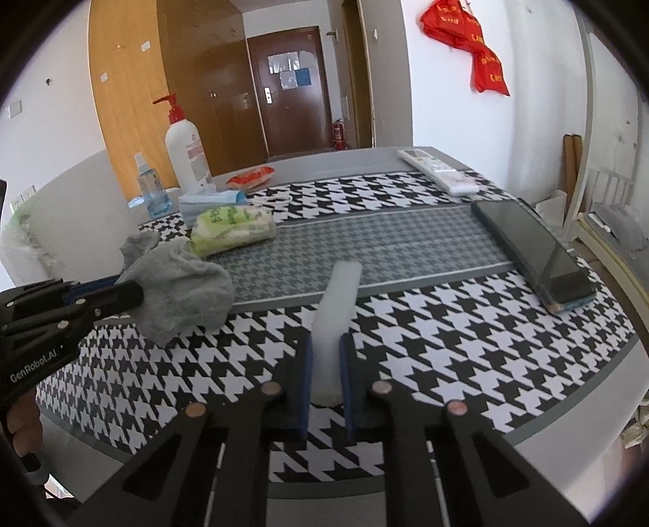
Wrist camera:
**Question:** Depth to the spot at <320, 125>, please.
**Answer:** 323.3 cm

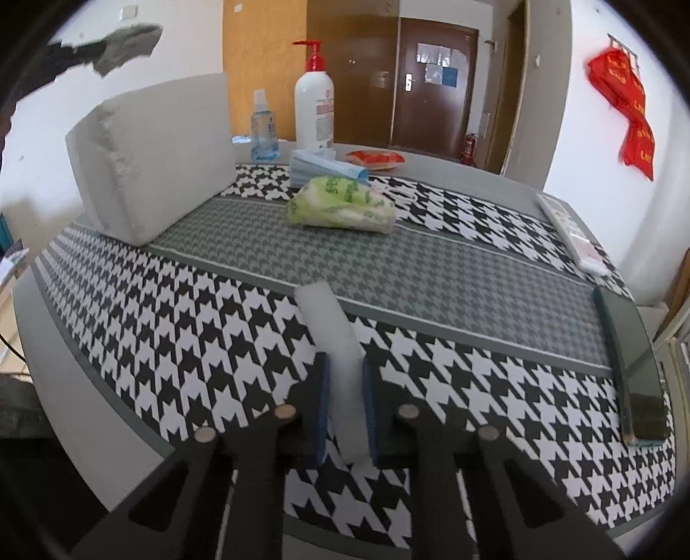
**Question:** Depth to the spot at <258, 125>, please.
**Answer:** 34.7 cm

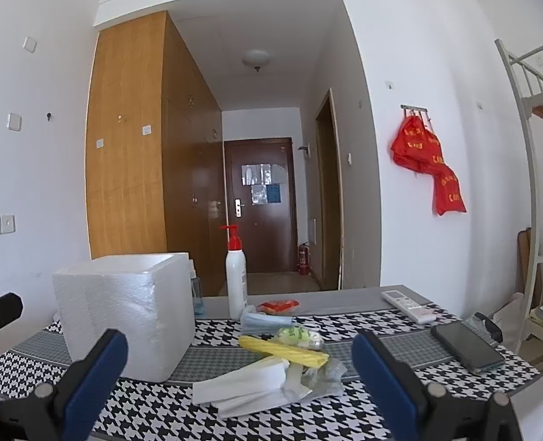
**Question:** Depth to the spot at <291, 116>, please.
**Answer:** 403.4 cm

